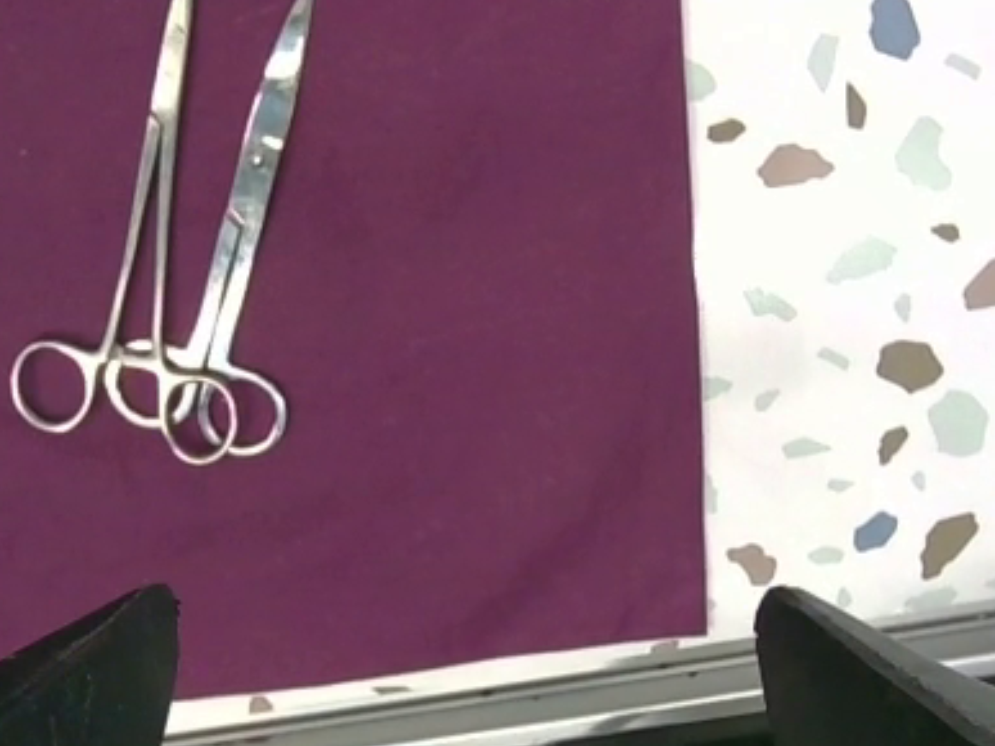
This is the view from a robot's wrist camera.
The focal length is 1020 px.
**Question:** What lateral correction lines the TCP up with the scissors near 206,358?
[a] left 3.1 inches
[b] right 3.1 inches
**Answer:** a

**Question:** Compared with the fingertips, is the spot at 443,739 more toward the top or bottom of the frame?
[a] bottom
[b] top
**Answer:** a

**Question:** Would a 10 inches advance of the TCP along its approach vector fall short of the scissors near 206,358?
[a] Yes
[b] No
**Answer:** b

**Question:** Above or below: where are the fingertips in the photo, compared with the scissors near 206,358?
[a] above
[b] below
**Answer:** b

